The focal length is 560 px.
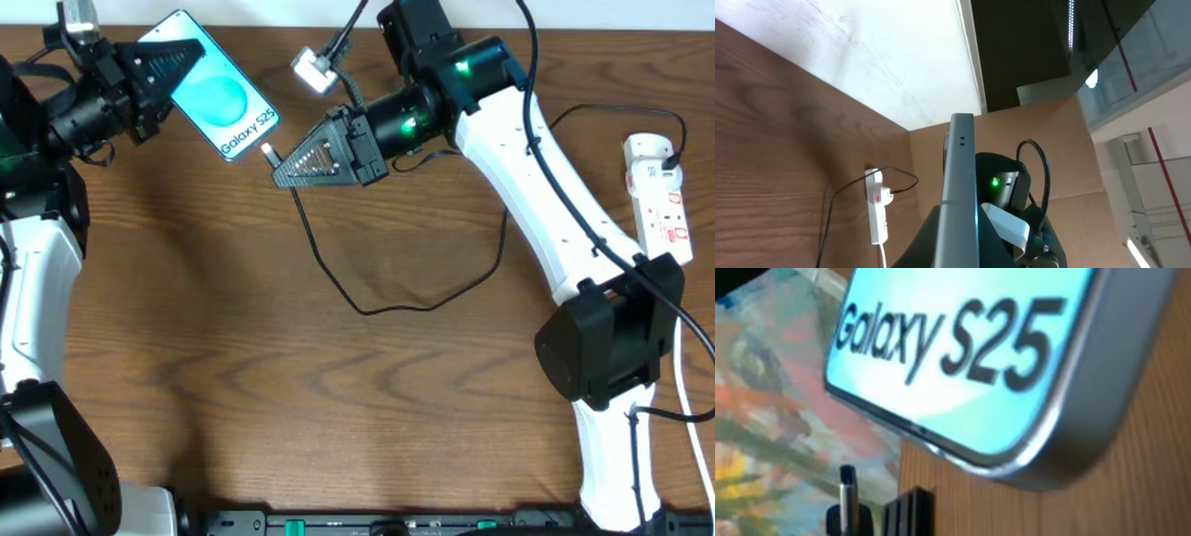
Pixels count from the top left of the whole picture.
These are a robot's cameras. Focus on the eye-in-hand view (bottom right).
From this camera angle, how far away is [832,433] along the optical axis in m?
1.120

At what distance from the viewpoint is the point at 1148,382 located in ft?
1.610

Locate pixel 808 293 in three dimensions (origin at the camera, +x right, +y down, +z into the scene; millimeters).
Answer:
(-235, -178, 891)

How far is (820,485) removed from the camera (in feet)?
4.063

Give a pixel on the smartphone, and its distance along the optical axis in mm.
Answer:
[1014, 287], 58 mm

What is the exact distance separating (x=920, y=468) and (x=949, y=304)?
617 millimetres

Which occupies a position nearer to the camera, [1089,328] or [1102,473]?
[1089,328]

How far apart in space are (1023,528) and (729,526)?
3.585 feet

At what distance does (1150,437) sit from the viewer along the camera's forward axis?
0.460 m

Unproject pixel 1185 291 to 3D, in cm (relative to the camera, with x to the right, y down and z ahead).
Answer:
(18.6, -9.0, 51.6)

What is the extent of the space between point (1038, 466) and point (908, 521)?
0.565 metres

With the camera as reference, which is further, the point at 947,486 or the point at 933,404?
the point at 947,486

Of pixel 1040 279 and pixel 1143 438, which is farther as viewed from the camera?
pixel 1143 438

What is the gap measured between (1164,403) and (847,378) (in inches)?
16.31

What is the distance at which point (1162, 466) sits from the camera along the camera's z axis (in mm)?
440

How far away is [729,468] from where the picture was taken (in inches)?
47.38

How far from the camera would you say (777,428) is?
1.111 metres

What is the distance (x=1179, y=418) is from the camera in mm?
452
